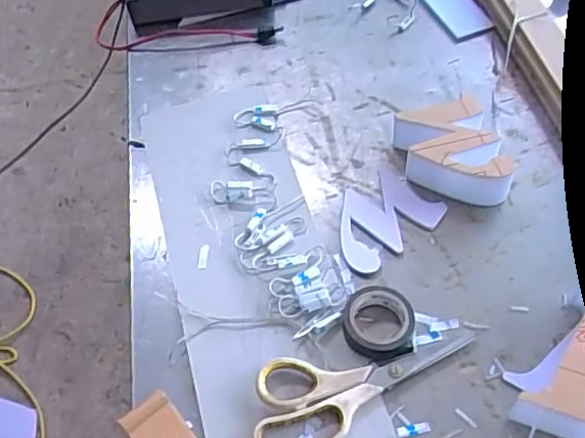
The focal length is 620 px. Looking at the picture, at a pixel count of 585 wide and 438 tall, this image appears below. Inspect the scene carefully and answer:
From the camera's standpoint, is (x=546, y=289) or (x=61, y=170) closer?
(x=546, y=289)

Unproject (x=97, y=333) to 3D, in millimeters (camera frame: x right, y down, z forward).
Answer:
(-434, 254, 1385)

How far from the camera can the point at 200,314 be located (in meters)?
0.535

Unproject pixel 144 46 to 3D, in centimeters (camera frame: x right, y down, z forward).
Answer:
(-18.0, -21.0, 75.7)

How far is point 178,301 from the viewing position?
0.551 metres

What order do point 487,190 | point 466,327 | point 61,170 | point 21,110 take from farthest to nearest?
1. point 21,110
2. point 61,170
3. point 487,190
4. point 466,327

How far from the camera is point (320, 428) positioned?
1.546 ft

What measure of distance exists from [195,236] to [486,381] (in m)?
0.286

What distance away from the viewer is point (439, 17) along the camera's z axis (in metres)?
0.742

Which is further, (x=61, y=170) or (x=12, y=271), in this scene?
(x=61, y=170)

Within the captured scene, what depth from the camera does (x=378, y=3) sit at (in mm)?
778

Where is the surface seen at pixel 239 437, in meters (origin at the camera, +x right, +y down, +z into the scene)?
(-0.040, 0.166, 0.473)

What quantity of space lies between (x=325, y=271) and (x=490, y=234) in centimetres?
15.5

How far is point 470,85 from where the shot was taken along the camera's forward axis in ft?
2.246

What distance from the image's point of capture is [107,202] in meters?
1.600

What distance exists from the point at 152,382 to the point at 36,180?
1.311 m

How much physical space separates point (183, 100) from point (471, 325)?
0.395m

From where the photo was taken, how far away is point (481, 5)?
2.533 ft

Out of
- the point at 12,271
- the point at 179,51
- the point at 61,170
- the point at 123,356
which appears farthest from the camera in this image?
the point at 61,170

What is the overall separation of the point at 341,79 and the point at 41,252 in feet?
3.576

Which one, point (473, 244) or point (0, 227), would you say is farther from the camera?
point (0, 227)

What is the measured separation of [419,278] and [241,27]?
0.412 metres

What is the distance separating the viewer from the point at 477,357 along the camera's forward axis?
0.498 m
